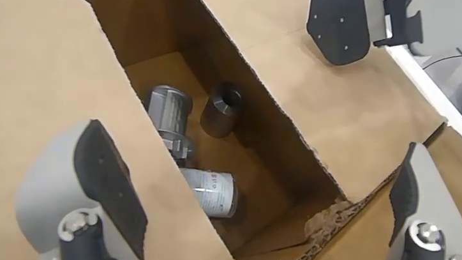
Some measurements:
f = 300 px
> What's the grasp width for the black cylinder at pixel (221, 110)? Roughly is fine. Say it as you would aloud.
thirty-three millimetres
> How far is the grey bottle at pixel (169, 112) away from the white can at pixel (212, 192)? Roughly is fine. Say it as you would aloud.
eighty-two millimetres
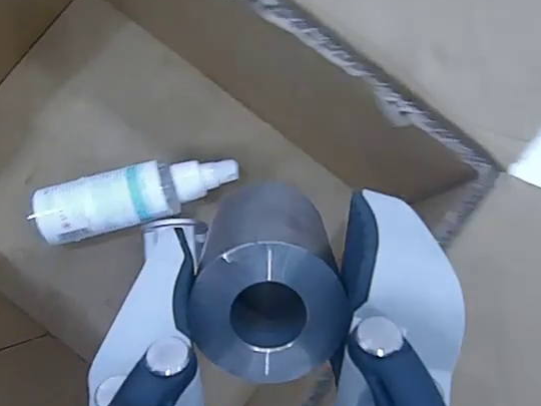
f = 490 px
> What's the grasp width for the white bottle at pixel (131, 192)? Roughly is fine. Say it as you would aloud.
forty millimetres
